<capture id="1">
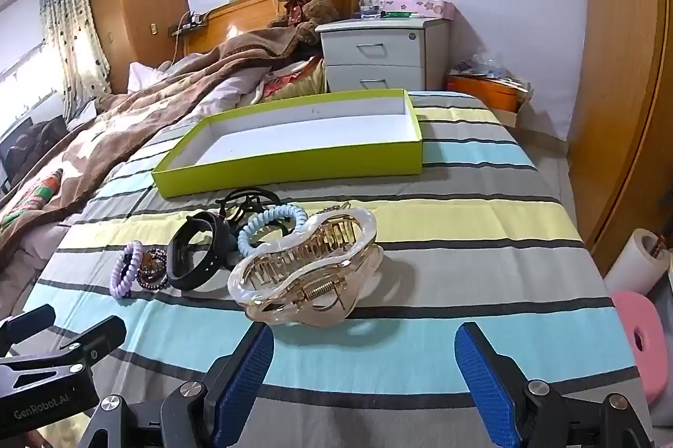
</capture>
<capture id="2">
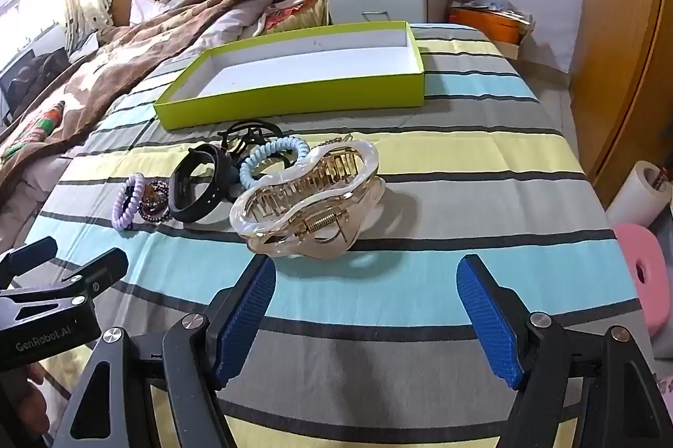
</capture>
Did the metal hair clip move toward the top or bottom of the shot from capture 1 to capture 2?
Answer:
top
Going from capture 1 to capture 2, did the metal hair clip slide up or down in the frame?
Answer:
up
